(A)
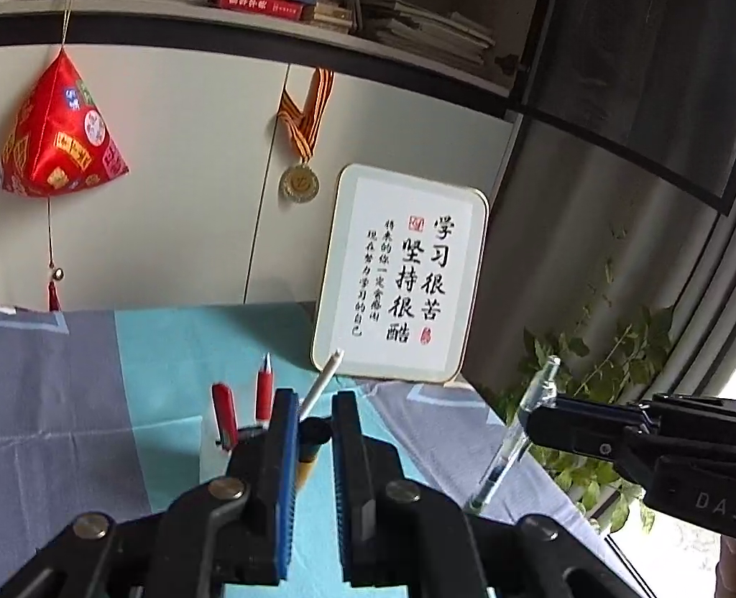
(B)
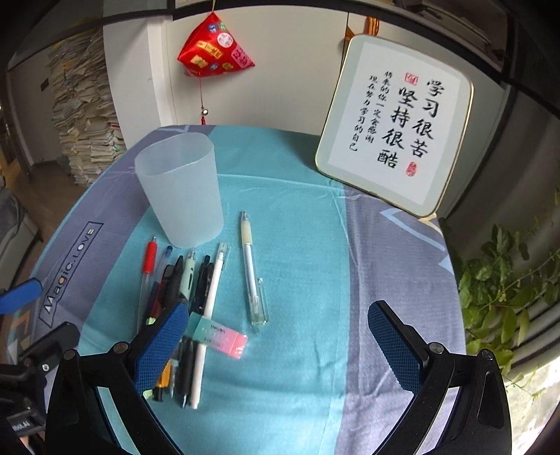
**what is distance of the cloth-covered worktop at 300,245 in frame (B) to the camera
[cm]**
22.4 cm

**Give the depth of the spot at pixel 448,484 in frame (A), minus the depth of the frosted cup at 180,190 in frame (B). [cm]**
25.6 cm

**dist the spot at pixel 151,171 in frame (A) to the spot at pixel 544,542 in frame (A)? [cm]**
68.6 cm

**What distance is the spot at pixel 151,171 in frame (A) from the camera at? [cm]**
59.7 cm

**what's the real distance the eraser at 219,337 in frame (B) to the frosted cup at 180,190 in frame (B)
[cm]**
11.8 cm

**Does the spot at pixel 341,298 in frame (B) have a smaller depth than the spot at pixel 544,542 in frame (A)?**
no

